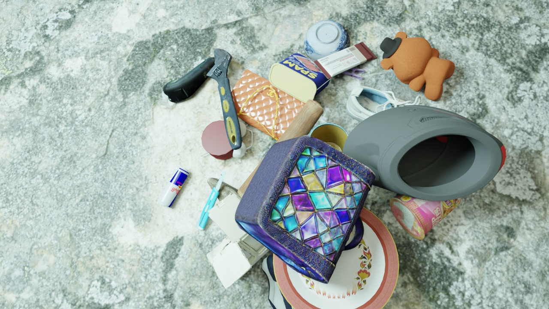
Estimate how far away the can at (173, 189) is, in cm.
89.2
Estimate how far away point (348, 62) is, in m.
0.90
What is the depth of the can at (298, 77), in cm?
89.0
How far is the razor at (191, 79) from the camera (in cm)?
95.9
